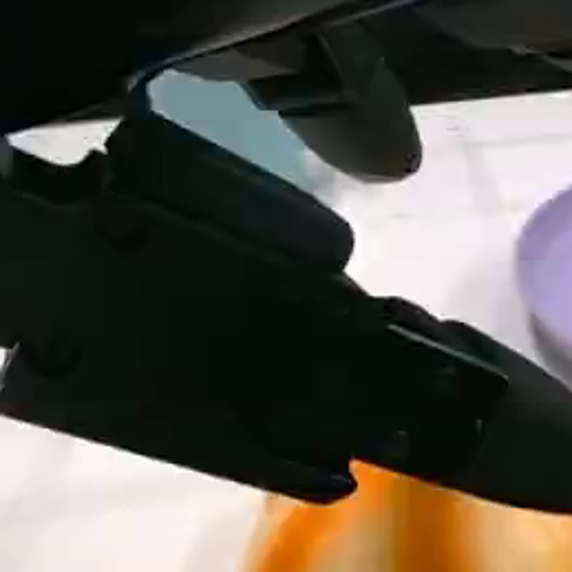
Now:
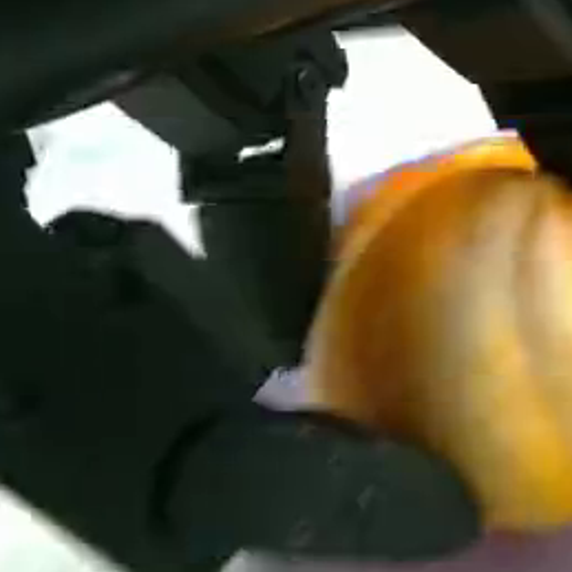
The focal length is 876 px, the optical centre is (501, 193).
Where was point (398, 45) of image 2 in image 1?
[537, 98]
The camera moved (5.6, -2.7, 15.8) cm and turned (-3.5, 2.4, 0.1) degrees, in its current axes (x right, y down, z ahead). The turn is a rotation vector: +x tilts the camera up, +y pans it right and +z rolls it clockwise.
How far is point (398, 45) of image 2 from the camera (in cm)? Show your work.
Match in image 1: (537, 98)
Lens distortion: small
With the camera's turn undone = (537, 98) rotated by (3.5, -2.4, -0.1) degrees = (500, 43)
Shift in x = 500 - 398 = 102 px
Pixels from centre = 500 - 501 = -1 px
Depth = (focal length * move right - pixels from centre * move ahead) / shift = (876 * 5.6 - (-1) * 15.8) / 102 = (4905.6 - (-15.8)) / 102 = 4921.4 / 102 = 48.2 cm
